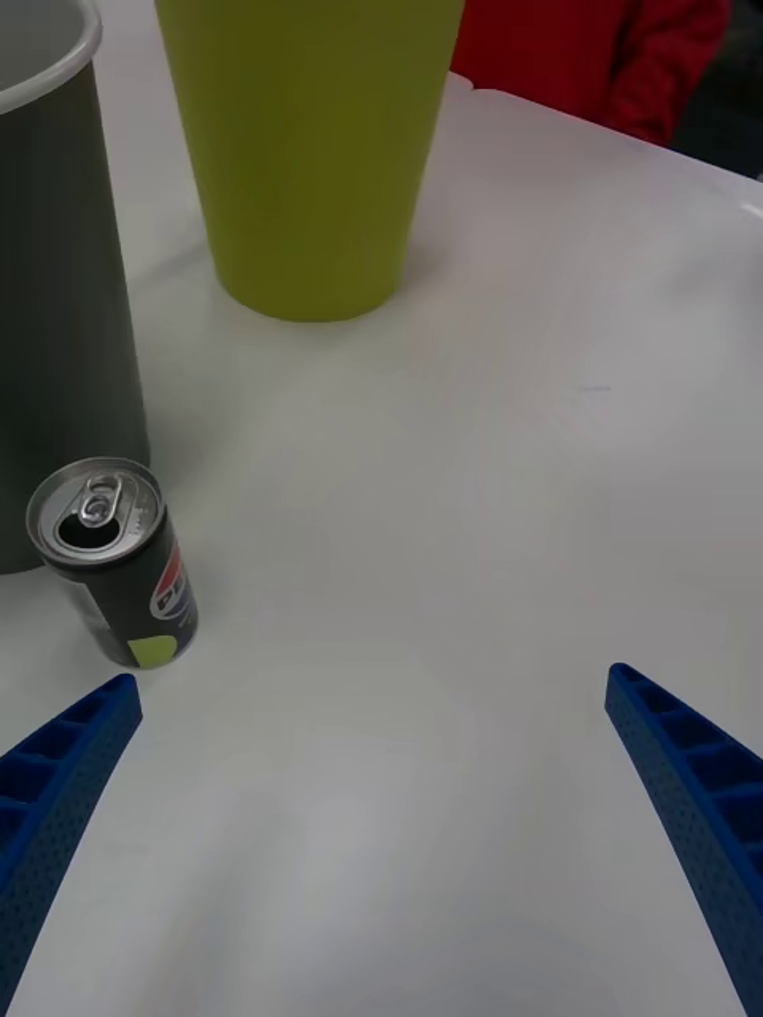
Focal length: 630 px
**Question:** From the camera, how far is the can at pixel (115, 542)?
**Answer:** It's about 243 mm away.

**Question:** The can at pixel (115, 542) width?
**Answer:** Something like 46 mm.

